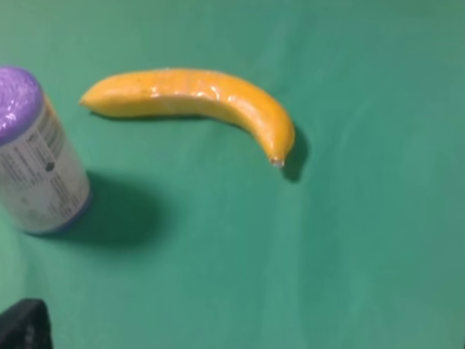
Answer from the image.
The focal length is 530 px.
Operator: If I'm looking through this camera, how far away is the can?
Robot: 32.3 cm
Operator: Sideways move to line up with the can, please.
Robot: left by 13.3 cm
